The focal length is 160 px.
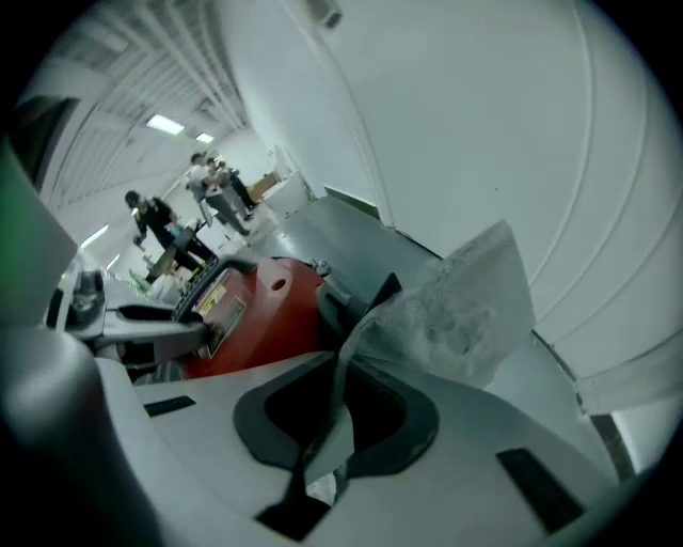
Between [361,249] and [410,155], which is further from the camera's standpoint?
[361,249]

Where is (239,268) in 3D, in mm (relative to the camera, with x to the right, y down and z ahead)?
(-120, -8, 164)

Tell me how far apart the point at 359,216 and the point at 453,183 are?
0.675 metres

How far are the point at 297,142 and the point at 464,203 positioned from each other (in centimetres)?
155.9

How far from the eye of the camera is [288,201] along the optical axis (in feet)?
7.256

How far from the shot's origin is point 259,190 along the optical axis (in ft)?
9.374

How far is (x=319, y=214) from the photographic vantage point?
1.236 m

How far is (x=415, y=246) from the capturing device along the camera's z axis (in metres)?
0.634

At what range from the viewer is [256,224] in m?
2.834

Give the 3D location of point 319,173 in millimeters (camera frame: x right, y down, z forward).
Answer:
(-228, -916, 1298)

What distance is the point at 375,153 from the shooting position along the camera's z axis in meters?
0.500

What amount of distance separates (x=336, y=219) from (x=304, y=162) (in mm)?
984

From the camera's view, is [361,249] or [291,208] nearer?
[361,249]

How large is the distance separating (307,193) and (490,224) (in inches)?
97.82

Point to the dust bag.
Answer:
(459, 311)

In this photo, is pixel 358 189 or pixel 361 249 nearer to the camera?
pixel 361 249

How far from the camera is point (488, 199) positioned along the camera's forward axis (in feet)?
0.866

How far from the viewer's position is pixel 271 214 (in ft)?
9.202
